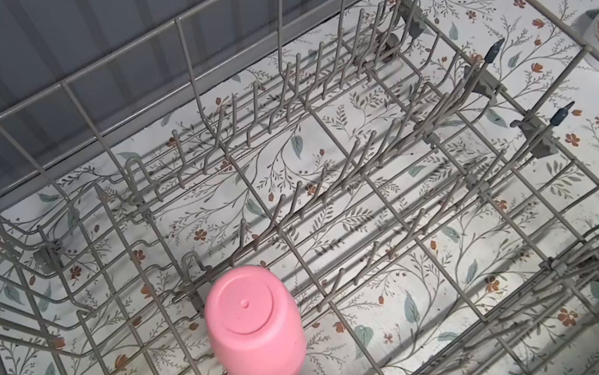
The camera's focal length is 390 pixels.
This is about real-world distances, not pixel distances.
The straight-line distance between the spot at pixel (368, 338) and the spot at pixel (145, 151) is 33.6 centimeters.
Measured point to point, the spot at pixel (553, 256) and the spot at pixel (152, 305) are 43.4 centimeters apart.
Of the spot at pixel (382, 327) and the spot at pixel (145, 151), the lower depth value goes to the spot at pixel (382, 327).
